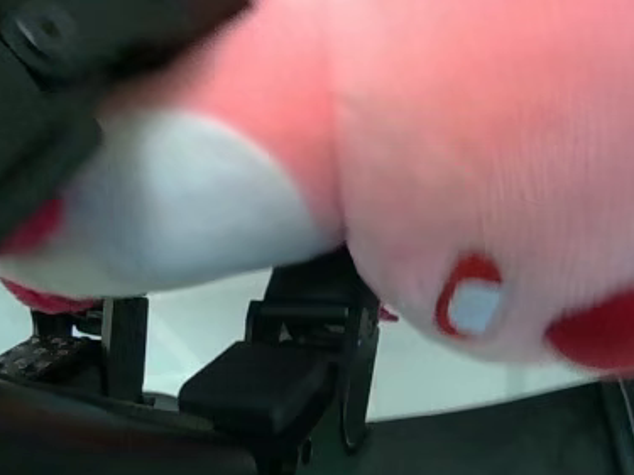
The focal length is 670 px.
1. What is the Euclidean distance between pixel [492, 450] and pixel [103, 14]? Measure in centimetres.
63.1 cm
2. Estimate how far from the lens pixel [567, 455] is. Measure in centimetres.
61.8 cm
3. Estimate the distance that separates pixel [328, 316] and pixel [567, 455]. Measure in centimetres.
57.4 cm
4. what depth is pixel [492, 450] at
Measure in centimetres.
63.3 cm
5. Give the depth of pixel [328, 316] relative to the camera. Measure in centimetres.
12.7 cm
